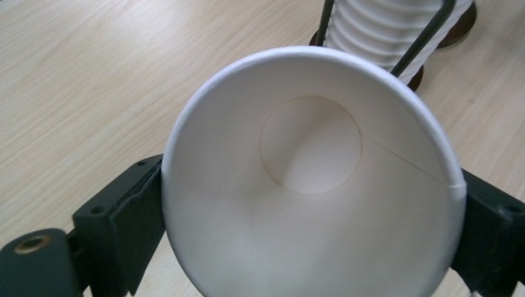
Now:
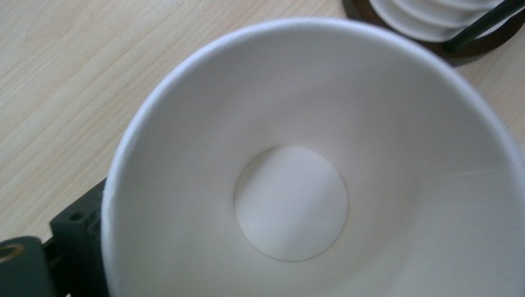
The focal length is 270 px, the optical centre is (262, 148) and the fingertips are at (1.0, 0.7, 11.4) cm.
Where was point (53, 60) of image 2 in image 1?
[111, 100]
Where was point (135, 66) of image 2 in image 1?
[168, 106]
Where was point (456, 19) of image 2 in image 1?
[381, 61]
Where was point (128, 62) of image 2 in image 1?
[163, 104]
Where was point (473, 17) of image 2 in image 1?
[393, 61]
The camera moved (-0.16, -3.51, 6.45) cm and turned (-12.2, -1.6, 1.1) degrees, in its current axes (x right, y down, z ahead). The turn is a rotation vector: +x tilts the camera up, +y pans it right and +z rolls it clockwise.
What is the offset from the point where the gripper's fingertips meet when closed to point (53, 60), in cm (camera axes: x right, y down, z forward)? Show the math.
Same point in image 1: (111, 100)
Lens distortion: small
With the camera's turn undone = (111, 100) rotated by (12.2, 1.6, -1.1) degrees = (110, 42)
Parallax in x = 110 - 53 = 57 px
Pixels from centre = 110 - 262 = -152 px
Depth = (focal length × move right - pixels from centre × move ahead) / parallax = (270 × (-0.16) - (-152) × 6.45) / 57 = (-43.2 - (-980.4)) / 57 = 937.2 / 57 = 16.4 cm
Right of the camera ≈ -12.9 cm
Down from the camera ≈ -5.5 cm
From the fingertips = (right, down, depth) - fingertips = (-12.9, -5.5, 16.4) - (1.0, 0.7, 11.4) = (-13.9, -6.2, 5.0) cm
Between the fingers? no
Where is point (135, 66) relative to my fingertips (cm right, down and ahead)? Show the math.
Same point in image 1: (168, 106)
Lens distortion: small
With the camera's turn undone = (168, 106) rotated by (12.2, 1.6, -1.1) degrees = (170, 47)
Parallax in x = 170 - 135 = 35 px
Pixels from centre = 170 - 262 = -92 px
Depth = (focal length × move right - pixels from centre × move ahead) / parallax = (270 × (-0.16) - (-92) × 6.45) / 35 = (-43.2 - (-593.4)) / 35 = 550.2 / 35 = 15.7 cm
Right of the camera = (x - centre x) × depth / focal length = (135 - 262) × 15.7 / 270 = -7.4 cm
Down from the camera = (y - centre y) × depth / focal length = (66 - 148) × 15.7 / 270 = -4.8 cm
From the fingertips = (right, down, depth) - fingertips = (-7.4, -4.8, 15.7) - (1.0, 0.7, 11.4) = (-8.4, -5.5, 4.3) cm
Between the fingers? no
